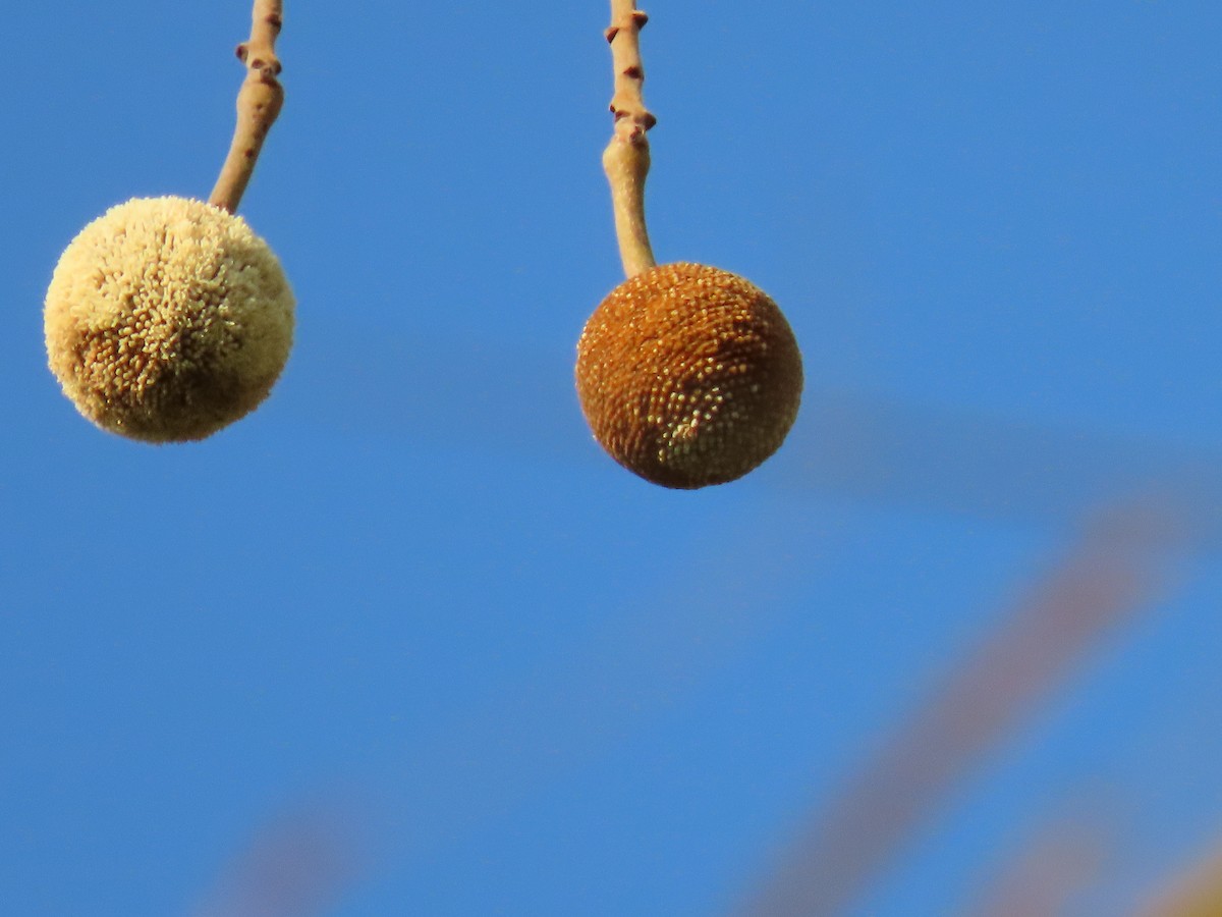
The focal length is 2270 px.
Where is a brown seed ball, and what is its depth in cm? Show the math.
Location: (166, 319)
Endpoints: (49, 361), (283, 277)
Span in the image = sqrt((283 - 49)^2 + (361 - 277)^2) = 249 px
Physical span ≈ 2.8 cm
Depth = focal length * physical span / span in the image = 2270 * 2.8 / 249 = 25.5 cm
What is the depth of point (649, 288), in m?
0.25
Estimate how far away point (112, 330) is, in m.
0.25
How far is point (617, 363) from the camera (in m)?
0.25
